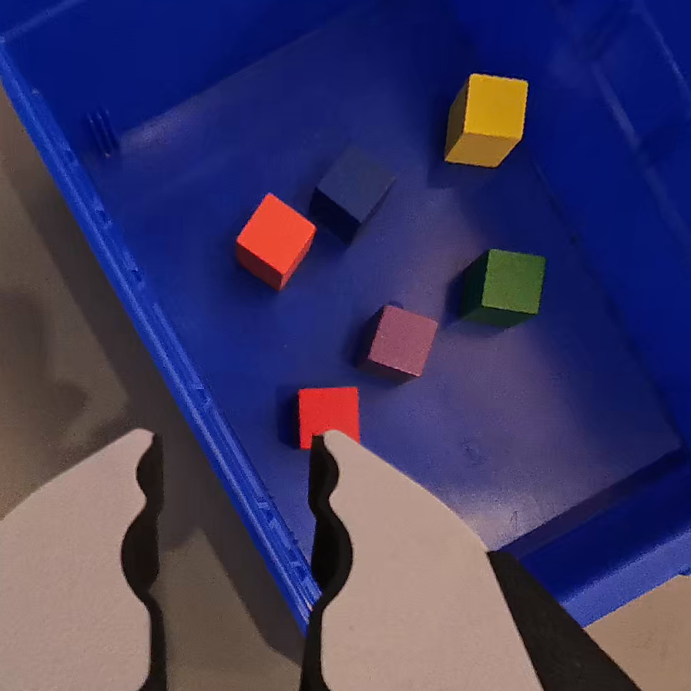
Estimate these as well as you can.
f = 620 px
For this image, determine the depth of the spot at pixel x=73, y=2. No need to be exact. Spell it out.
twenty-three centimetres
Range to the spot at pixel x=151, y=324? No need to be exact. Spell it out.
nineteen centimetres
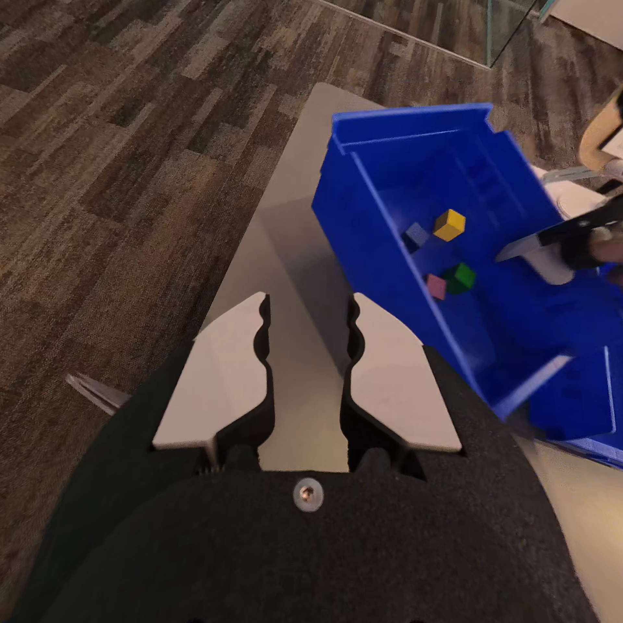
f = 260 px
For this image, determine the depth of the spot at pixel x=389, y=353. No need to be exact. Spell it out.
nine centimetres
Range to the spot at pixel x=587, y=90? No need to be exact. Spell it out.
two hundred twenty-four centimetres
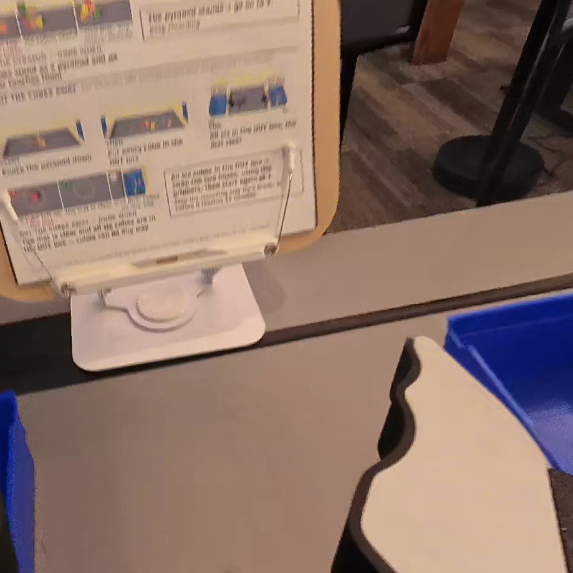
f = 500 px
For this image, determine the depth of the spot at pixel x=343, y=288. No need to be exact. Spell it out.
sixty-six centimetres
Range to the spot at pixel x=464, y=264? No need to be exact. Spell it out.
seventy-one centimetres
